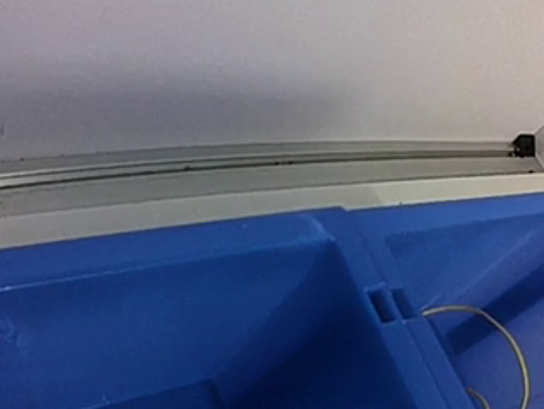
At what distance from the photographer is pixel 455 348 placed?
12.80 inches

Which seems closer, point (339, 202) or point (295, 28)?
point (295, 28)

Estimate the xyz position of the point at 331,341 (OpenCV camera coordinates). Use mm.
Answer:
(19, 44, 184)

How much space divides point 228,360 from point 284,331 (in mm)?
43

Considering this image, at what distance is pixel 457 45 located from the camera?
400 millimetres

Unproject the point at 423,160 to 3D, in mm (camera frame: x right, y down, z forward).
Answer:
(128, -39, 484)

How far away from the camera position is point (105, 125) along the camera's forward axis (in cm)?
32.1

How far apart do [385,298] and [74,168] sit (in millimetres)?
216

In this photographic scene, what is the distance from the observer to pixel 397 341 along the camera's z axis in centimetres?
16.6

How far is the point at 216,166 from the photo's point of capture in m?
0.38

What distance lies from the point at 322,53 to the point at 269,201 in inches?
3.80

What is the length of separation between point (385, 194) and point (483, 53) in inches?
5.48

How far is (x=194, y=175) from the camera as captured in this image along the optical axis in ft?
1.17

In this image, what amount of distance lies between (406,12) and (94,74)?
0.19 metres

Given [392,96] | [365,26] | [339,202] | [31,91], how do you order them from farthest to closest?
[392,96] → [339,202] → [365,26] → [31,91]

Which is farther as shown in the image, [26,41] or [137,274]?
[26,41]

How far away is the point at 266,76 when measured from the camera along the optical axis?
0.35 metres

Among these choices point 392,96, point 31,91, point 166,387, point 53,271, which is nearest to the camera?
point 53,271

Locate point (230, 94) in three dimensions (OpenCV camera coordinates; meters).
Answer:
(-0.025, -0.066, 0.349)

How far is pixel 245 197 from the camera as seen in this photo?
1.123 ft

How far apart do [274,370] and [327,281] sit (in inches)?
1.97

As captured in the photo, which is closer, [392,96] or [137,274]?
[137,274]

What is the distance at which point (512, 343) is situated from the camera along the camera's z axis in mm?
293
